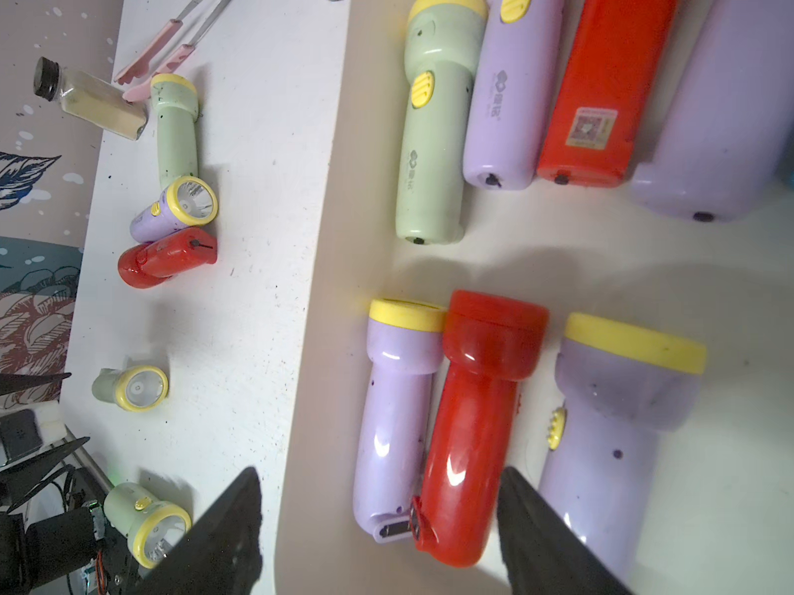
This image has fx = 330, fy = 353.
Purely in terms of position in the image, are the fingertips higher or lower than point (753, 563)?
higher

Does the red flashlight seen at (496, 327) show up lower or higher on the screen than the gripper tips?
higher

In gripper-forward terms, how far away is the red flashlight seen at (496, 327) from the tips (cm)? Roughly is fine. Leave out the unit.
6

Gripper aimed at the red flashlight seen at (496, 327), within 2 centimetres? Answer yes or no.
no

